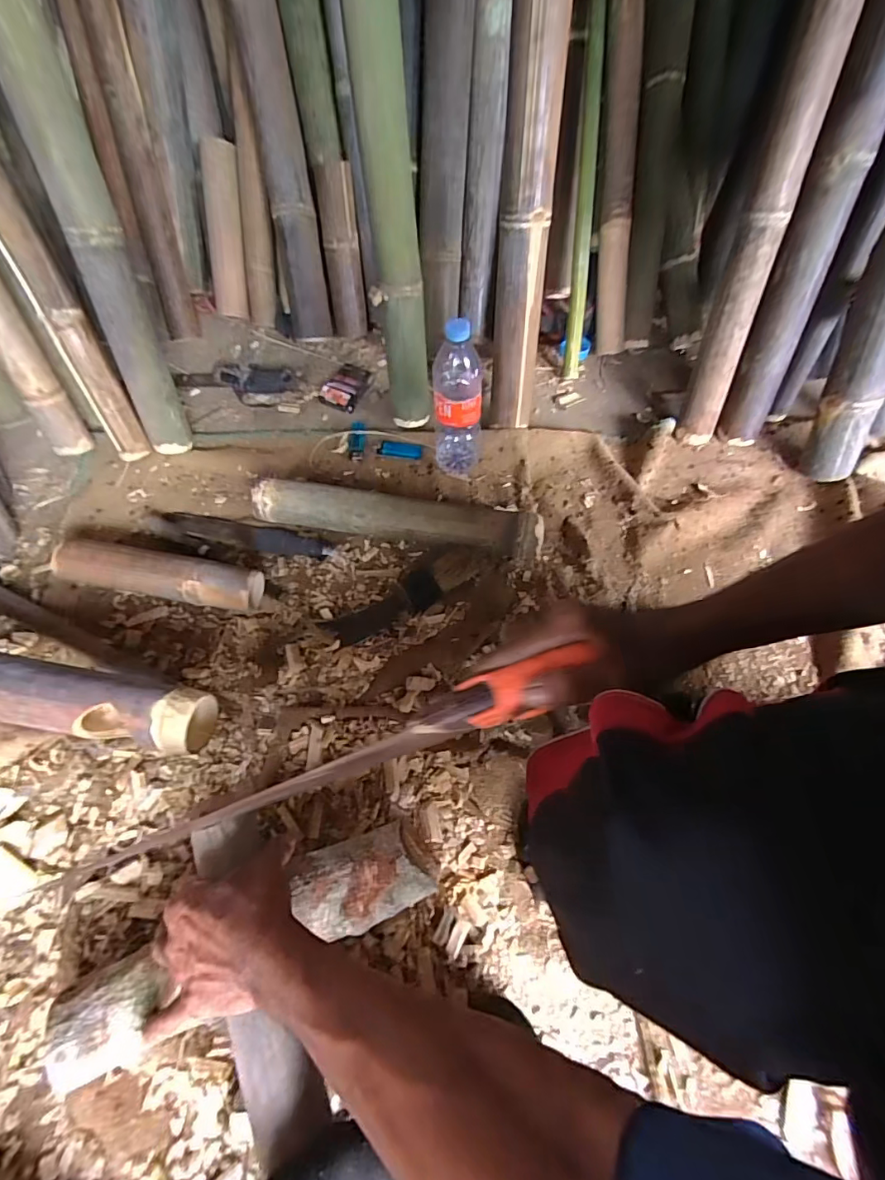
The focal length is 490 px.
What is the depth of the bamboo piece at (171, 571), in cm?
64.5
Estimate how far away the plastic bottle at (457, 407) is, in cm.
71.0
